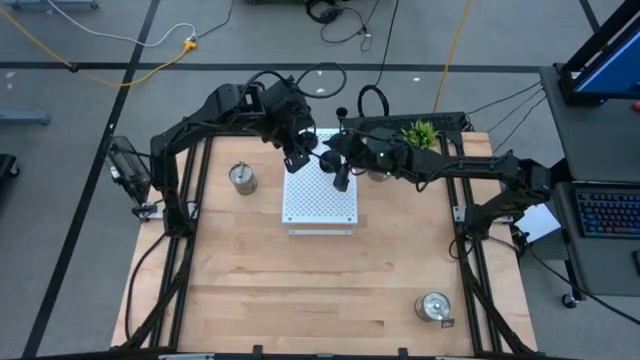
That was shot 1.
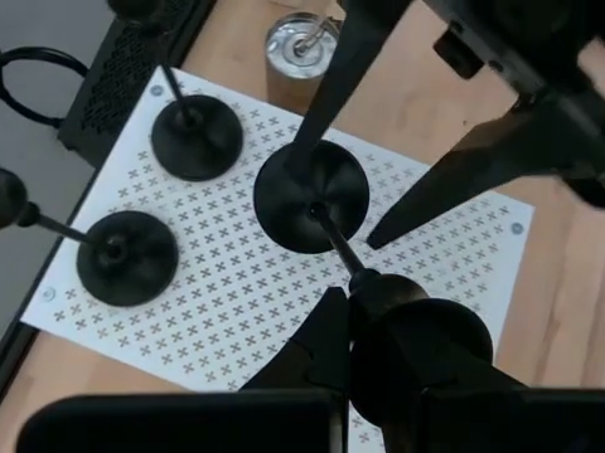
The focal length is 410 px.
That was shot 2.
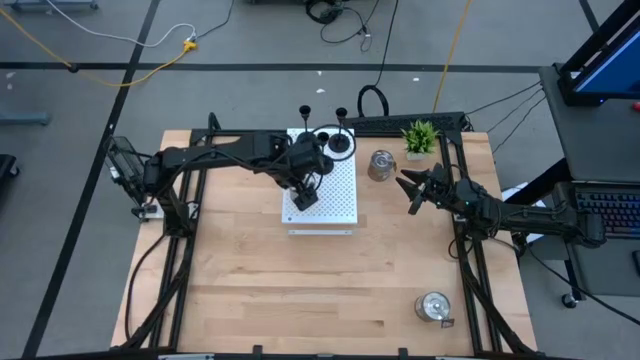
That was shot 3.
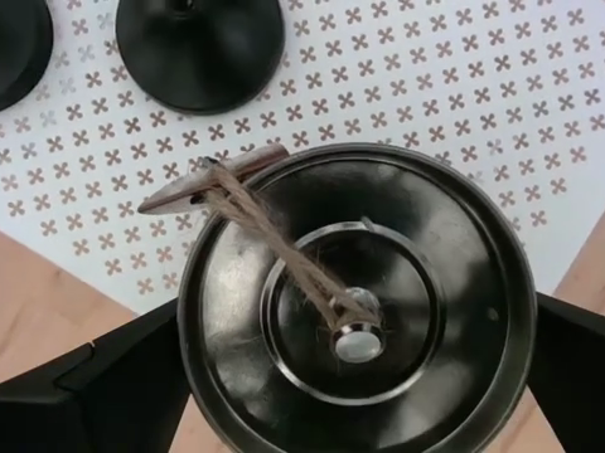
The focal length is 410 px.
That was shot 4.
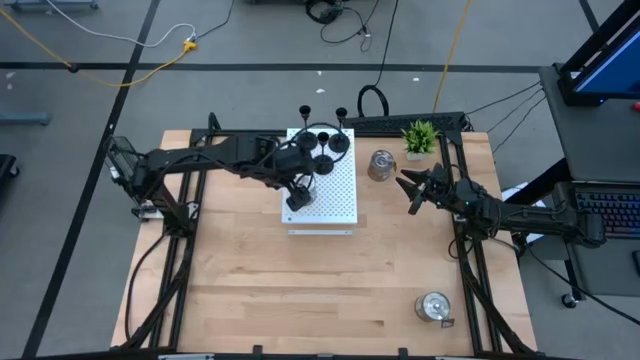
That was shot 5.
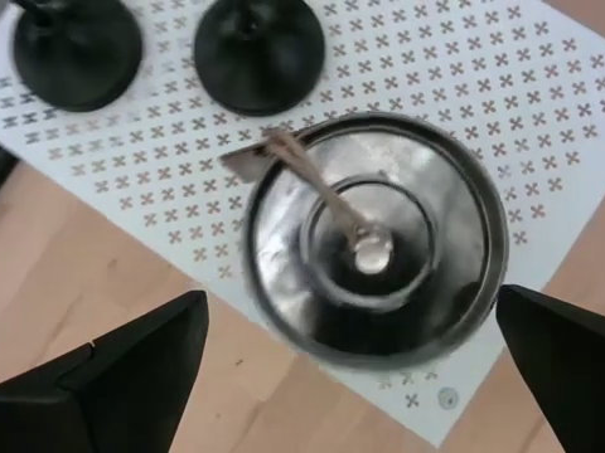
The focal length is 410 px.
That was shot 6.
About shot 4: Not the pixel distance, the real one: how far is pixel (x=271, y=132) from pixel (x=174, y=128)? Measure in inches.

Measured point to point, pixel (x=271, y=132) and pixel (x=174, y=128) are 1.6 inches apart.

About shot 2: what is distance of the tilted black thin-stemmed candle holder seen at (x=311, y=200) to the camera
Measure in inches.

The depth of the tilted black thin-stemmed candle holder seen at (x=311, y=200) is 6.7 inches.

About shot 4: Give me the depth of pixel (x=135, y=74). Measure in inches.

The z-distance from the camera to pixel (x=135, y=74) is 6.7 inches.

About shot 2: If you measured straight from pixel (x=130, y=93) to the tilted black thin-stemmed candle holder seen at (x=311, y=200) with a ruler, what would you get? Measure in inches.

distance from pixel (x=130, y=93) to the tilted black thin-stemmed candle holder seen at (x=311, y=200) is roughly 28.6 inches

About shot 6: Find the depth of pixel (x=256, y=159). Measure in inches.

The range from the camera to pixel (x=256, y=159) is 5.2 inches.

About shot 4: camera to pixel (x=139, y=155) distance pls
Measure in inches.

Pixel (x=139, y=155) appears at a camera distance of 6.9 inches.

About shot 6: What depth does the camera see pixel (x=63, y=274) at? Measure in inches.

Pixel (x=63, y=274) is at a depth of 14.2 inches.

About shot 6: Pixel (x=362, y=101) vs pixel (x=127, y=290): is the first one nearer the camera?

Yep.

